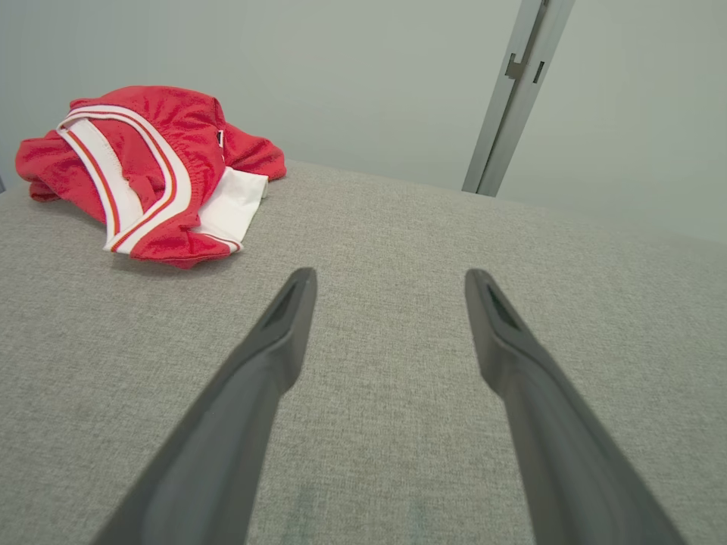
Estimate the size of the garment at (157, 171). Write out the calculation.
Actual size: about 17.1 cm
Endpoints: (70, 110), (244, 233)
Size in the image = sqrt((244 - 70)^2 + (233 - 110)^2) = 213 px
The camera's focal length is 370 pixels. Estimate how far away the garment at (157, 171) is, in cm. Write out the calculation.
Depth = focal length * actual size / size in the image = 370 * 17.1 / 213 = 29.7 cm
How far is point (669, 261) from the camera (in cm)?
38.0
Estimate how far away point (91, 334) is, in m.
0.196
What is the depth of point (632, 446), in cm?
19.7
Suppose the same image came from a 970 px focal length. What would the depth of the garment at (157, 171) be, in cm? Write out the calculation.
Depth = focal length * actual size / size in the image = 970 * 17.1 / 213 = 77.9 cm
